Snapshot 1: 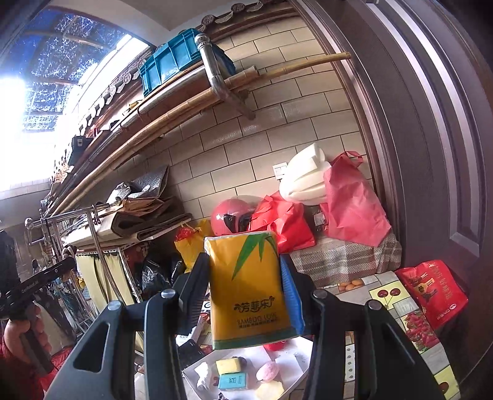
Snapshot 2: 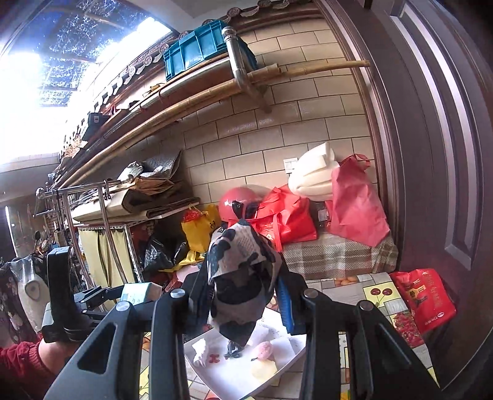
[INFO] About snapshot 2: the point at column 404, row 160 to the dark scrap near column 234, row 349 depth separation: 4.5 in
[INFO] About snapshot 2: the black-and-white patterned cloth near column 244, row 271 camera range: 3.6 in
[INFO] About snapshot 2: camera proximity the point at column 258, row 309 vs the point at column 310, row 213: The point at column 258, row 309
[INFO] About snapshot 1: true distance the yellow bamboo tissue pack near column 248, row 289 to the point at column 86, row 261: 72.2 in
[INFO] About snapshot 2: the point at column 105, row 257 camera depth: 48.1 in
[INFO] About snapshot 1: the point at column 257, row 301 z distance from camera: 3.9 in
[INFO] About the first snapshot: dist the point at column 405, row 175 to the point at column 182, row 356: 38.8 in
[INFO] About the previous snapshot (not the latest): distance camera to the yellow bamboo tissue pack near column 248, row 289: 4.1 in
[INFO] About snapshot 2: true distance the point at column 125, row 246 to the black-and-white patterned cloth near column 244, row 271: 50.2 in
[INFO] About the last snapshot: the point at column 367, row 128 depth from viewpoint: 34.0 in
